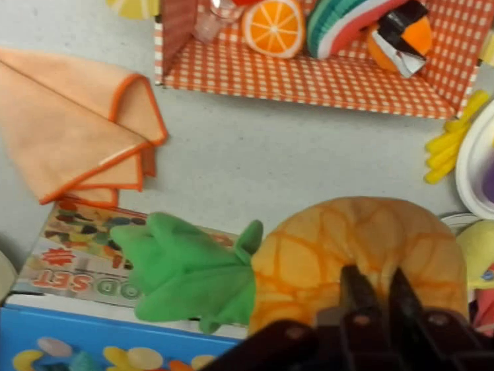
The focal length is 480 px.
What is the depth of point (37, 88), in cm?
43.5
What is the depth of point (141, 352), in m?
0.41
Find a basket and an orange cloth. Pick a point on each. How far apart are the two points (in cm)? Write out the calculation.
Basket: at (219, 68), depth ~ 40.2 cm
Orange cloth: at (72, 104), depth ~ 44.9 cm
Difference across the image ~ 14.2 cm
Depth difference = 44.9 - 40.2 = 4.7 cm
Total distance = sqrt(difference across the image**2 + depth difference**2) = sqrt(14.2**2 + 4.7**2) = 15.0 cm
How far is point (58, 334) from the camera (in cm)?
38.6
